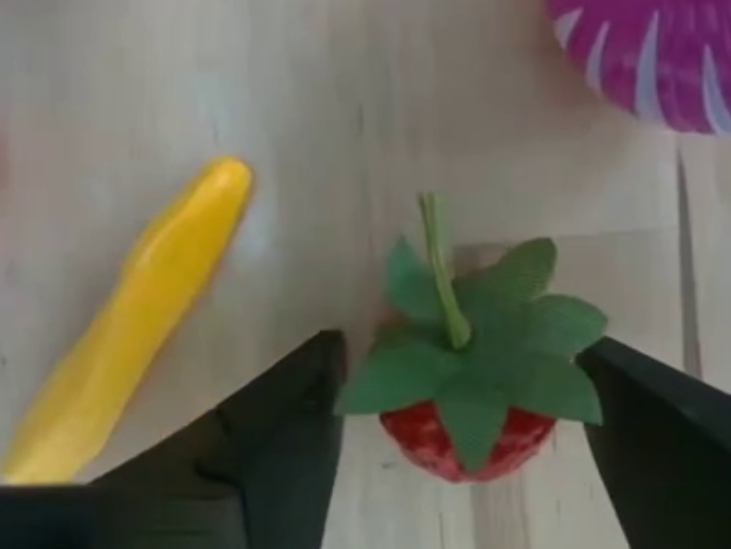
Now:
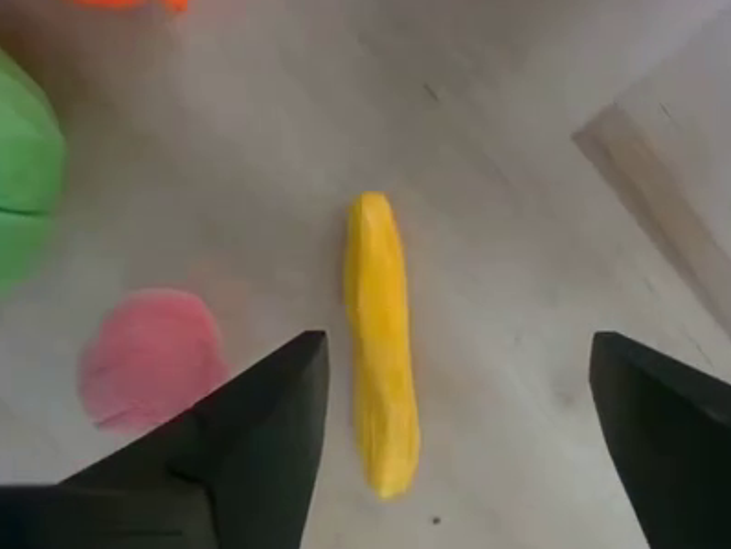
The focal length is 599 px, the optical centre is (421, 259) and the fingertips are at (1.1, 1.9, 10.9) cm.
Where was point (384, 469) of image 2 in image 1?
[32, 455]
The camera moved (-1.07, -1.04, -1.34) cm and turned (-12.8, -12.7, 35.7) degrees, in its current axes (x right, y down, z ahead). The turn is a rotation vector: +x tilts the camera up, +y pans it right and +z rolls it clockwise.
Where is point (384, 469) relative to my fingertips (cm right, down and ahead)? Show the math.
In image 1: (32, 455)
Lens distortion: small
Corrected for the turn = (32, 455) rotated by (12.8, 12.7, -35.7) degrees = (329, 434)
Shift in x = 329 − 384 = -55 px
Pixels from centre = 329 − 421 = -92 px
Depth = (focal length × move right − pixels from centre × move ahead) / shift = (599 × (-1.07) − (-92) × (-1.34)) / (-55) = (-640.93 − 123.28) / (-55) = -764.21 / (-55) = 13.9 cm
Right of the camera = (x − centre x) × depth / focal length = (384 − 421) × 13.9 / 599 = -0.9 cm
Down from the camera = (y − centre y) × depth / focal length = (469 − 259) × 13.9 / 599 = 4.9 cm
Offset = (right, down, depth) − fingertips = (-0.9, 4.9, 13.9) − (1.1, 1.9, 10.9) = (-2.0, 3.0, 3.0) cm
Is that point where the fingertips would close? no
